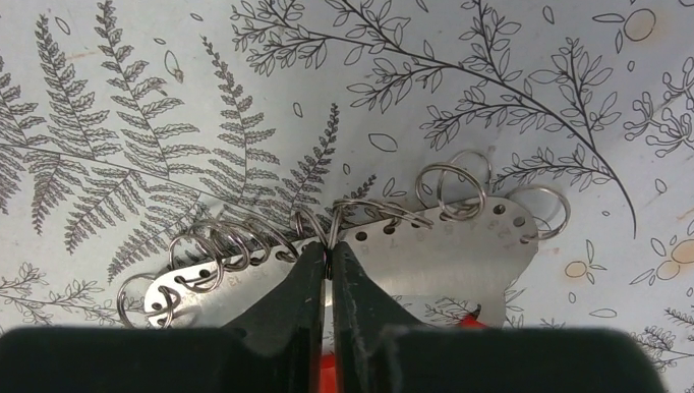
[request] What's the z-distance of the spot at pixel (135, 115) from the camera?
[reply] 5.4 inches
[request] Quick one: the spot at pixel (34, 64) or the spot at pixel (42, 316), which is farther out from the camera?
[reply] the spot at pixel (42, 316)
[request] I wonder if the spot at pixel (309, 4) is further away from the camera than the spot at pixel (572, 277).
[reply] no
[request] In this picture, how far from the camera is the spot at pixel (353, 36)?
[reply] 5.1 inches
